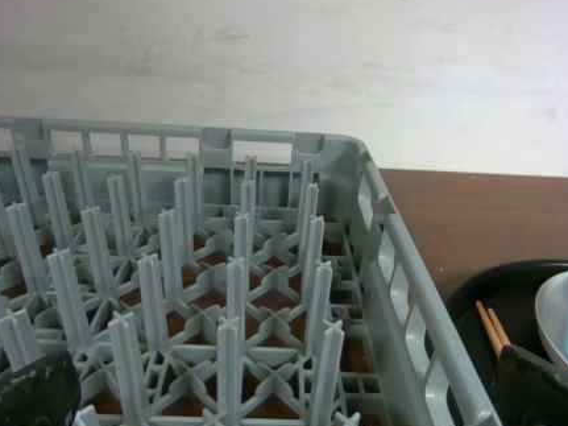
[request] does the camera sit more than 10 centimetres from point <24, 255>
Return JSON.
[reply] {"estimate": true}
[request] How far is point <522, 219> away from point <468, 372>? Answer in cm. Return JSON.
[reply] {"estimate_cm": 41.4}
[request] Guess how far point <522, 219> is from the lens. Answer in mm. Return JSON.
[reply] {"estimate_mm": 530}
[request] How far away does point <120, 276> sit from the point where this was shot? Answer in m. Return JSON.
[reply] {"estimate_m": 0.359}
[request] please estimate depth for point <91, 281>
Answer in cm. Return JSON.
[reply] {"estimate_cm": 35.6}
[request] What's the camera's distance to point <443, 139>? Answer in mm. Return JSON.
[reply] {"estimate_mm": 615}
